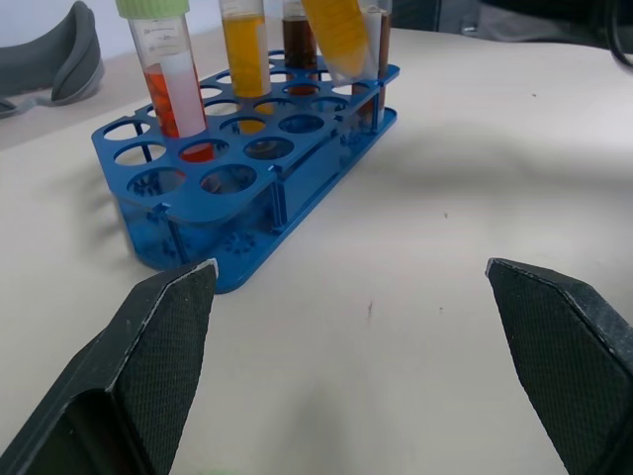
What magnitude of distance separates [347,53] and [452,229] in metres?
0.120

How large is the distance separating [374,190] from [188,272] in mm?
192

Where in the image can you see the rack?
(247,189)

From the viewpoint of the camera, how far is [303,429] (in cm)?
13.8

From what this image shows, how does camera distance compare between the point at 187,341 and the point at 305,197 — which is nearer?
the point at 187,341

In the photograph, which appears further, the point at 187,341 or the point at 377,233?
the point at 377,233

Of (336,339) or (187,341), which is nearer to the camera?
(187,341)

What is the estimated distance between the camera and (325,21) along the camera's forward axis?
0.218m

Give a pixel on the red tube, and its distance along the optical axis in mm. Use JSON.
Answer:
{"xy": [174, 85], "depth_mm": 210}

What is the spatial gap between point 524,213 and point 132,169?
0.731 feet

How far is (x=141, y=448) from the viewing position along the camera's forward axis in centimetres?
6.1

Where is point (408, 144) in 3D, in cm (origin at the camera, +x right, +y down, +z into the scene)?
(7.3, -7.4, 31.0)

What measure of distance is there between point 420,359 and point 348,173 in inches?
6.14

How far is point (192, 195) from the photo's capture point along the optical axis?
7.18 inches

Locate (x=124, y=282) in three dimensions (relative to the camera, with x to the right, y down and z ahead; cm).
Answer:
(-10.0, 2.3, 20.3)

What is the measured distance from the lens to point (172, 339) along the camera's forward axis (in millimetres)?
73

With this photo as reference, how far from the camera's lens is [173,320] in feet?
0.244

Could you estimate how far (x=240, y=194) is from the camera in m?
0.181

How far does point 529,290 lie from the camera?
0.083 meters
